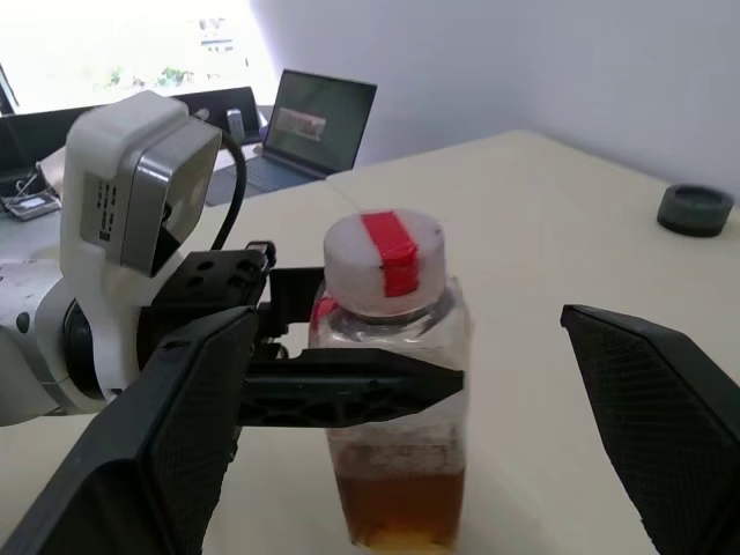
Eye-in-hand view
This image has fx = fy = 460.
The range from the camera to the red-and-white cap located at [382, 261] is 12 centimeters.
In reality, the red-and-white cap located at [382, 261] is 3 centimeters wide.
